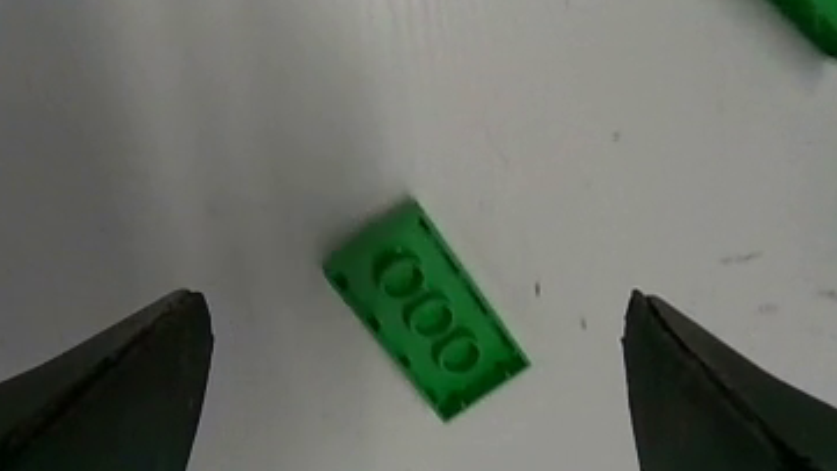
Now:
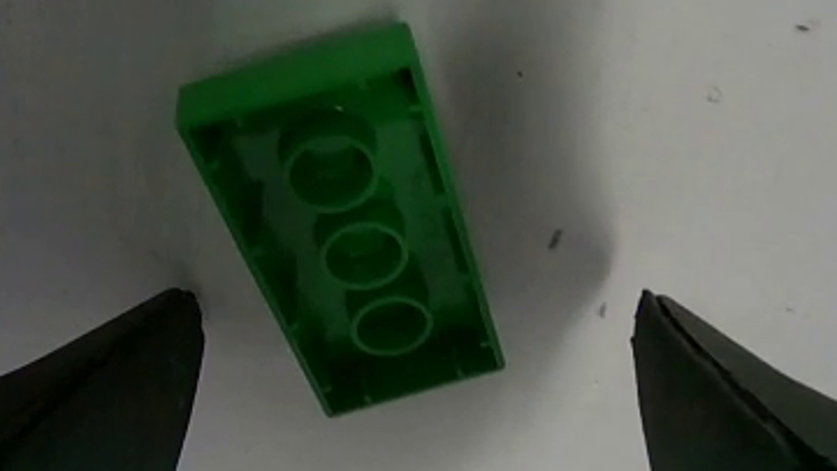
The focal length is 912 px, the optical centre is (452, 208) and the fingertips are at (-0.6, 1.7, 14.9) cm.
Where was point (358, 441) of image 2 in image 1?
[469, 444]
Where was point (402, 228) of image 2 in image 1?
[447, 300]
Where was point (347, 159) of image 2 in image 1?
[409, 273]
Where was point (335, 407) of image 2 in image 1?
[446, 416]
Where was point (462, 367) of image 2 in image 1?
[508, 371]
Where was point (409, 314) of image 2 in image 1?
[468, 347]
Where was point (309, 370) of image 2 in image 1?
[425, 396]
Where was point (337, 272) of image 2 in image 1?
[422, 333]
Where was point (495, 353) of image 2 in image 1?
[522, 357]
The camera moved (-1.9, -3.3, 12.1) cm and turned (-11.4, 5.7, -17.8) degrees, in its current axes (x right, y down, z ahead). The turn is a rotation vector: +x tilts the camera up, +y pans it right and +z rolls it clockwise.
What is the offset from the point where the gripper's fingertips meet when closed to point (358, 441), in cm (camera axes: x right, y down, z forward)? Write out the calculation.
In image 1: (469, 444)
Lens distortion: small
Without the rotation = (469, 444) rotated by (11.4, -5.7, 17.8) degrees = (336, 241)
Disparity in y = 241 − 441 = -200 px
Pixels from centre = 241 − 208 = 33 px
Depth = (focal length × move down − pixels from centre × move ahead) ÷ disparity = (912 × (-3.3) − 33 × 12.1) ÷ (-200) = (-3009.6 − 399.3) ÷ (-200) = -3408.9 ÷ (-200) = 17.0 cm
Right of the camera = (x − centre x) × depth ÷ focal length = (358 − 452) × 17.0 ÷ 912 = -1.8 cm
Down from the camera = (y − centre y) × depth ÷ focal length = (441 − 208) × 17.0 ÷ 912 = 4.3 cm
Offset = (right, down, depth) − fingertips = (-1.8, 4.3, 17.0) − (-0.6, 1.7, 14.9) = (-1.2, 2.6, 2.1) cm
Between the fingers? no
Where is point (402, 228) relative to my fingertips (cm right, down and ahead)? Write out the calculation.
In image 1: (447, 300)
Lens distortion: small
Without the rotation = (447, 300) rotated by (11.4, -5.7, 17.8) degrees = (357, 101)
Disparity in y = 101 − 228 = -127 px
Pixels from centre = 101 − 208 = -107 px
Depth = (focal length × move down − pixels from centre × move ahead) ÷ disparity = (912 × (-3.3) − (-107) × 12.1) ÷ (-127) = (-3009.6 − (-1294.7)) ÷ (-127) = -1714.9 ÷ (-127) = 13.5 cm
Right of the camera = (x − centre x) × depth ÷ focal length = (402 − 452) × 13.5 ÷ 912 = -0.7 cm
Down from the camera = (y − centre y) × depth ÷ focal length = (228 − 208) × 13.5 ÷ 912 = 0.3 cm
Offset = (right, down, depth) − fingertips = (-0.7, 0.3, 13.5) − (-0.6, 1.7, 14.9) = (-0.1, -1.4, -1.4) cm
Between the fingers? no
